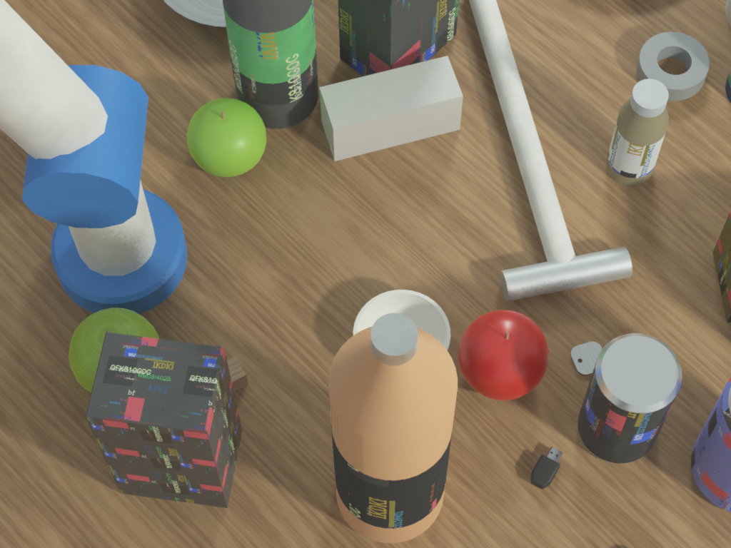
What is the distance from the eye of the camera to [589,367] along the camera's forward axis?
130.0 centimetres

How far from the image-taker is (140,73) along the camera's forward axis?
4.721 ft

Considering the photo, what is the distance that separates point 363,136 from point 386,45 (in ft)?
0.273

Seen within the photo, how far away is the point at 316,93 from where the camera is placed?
4.630 feet

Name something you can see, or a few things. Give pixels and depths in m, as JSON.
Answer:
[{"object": "bottle", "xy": [638, 134], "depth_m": 1.307}, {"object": "box", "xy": [166, 419], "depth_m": 1.100}]

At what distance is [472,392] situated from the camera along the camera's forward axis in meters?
1.294

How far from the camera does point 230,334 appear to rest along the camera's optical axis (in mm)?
1319

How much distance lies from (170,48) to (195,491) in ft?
1.481

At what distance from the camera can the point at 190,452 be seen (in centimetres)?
113.8

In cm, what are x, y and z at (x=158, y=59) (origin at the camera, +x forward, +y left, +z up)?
(144.6, 19.5, 20.2)

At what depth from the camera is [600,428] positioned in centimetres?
121.4

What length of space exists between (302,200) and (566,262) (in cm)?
24.3

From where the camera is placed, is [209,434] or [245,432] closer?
[209,434]

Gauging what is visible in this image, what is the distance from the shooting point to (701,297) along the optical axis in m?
1.332

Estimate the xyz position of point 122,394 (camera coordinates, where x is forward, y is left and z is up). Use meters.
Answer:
(1.108, 0.175, -0.087)

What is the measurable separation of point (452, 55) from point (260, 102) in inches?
7.75

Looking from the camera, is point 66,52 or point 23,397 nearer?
point 23,397

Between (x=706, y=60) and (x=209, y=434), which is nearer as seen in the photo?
(x=209, y=434)
